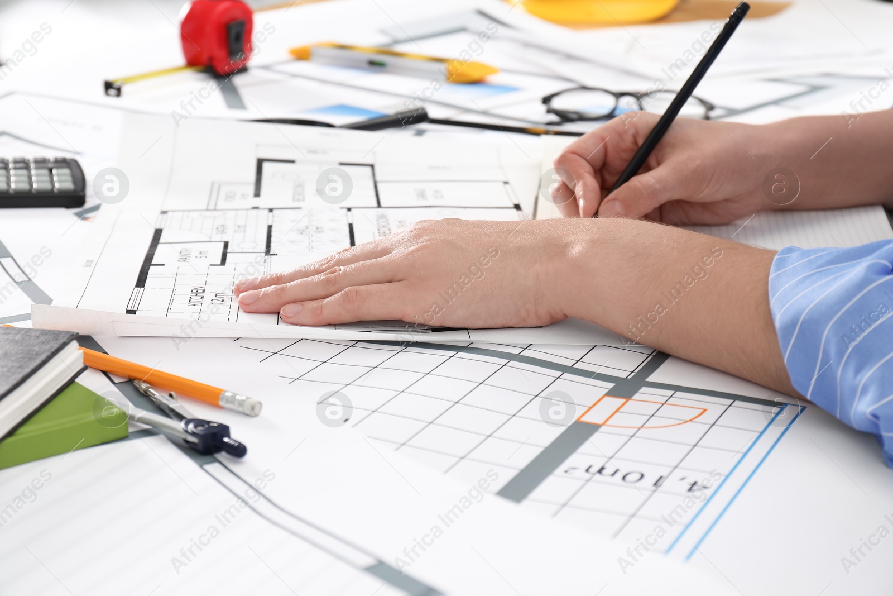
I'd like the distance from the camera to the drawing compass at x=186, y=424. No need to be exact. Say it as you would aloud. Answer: Fifty-three centimetres.
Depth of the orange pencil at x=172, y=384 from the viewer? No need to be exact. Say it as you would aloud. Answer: Fifty-six centimetres.
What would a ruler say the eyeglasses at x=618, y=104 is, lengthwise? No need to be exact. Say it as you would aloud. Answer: Sixteen centimetres.
